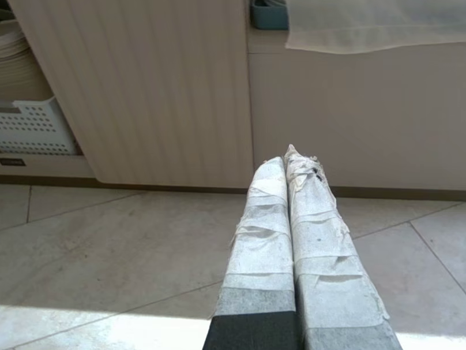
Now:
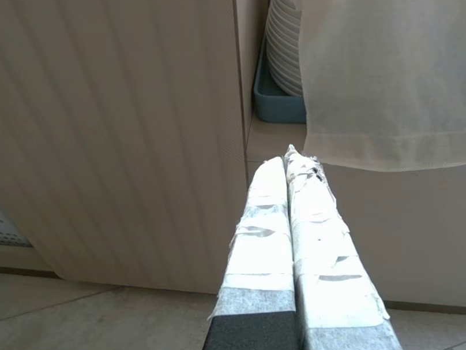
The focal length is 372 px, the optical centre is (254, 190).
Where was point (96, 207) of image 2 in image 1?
[136, 102]
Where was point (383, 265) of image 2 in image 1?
[352, 148]
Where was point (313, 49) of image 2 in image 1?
out of view
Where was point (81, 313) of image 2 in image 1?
[115, 209]
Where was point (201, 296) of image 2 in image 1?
[211, 195]
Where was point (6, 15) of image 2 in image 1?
out of view
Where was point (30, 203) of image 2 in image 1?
[84, 102]
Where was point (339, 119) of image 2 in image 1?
[312, 20]
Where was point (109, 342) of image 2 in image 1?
[140, 226]
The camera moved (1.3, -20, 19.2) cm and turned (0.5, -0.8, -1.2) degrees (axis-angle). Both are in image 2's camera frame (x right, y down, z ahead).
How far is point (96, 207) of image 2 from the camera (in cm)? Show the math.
In image 1: (136, 102)
Lens distortion: small
With the camera's turn undone = (136, 102) rotated by (-0.5, 0.8, 1.2) degrees = (144, 103)
Disparity in y = 103 − 207 = -104 px
Pixels from centre = 103 − 190 = -87 px
Depth = (focal length × move down − pixels from centre × move ahead) ÷ disparity = (372 × (-20) − (-87) × 19.2) ÷ (-104) = (-7440 − (-1670.4)) ÷ (-104) = -5769.6 ÷ (-104) = 55.5 cm
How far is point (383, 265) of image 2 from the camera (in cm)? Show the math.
In image 1: (352, 148)
Lens distortion: small
With the camera's turn undone = (352, 148) rotated by (-0.5, 0.8, 1.2) degrees = (358, 153)
Disparity in y = 153 − 265 = -112 px
Pixels from centre = 153 − 190 = -37 px
Depth = (focal length × move down − pixels from centre × move ahead) ÷ disparity = (372 × (-20) − (-37) × 19.2) ÷ (-112) = (-7440 − (-710.4)) ÷ (-112) = -6729.6 ÷ (-112) = 60.1 cm
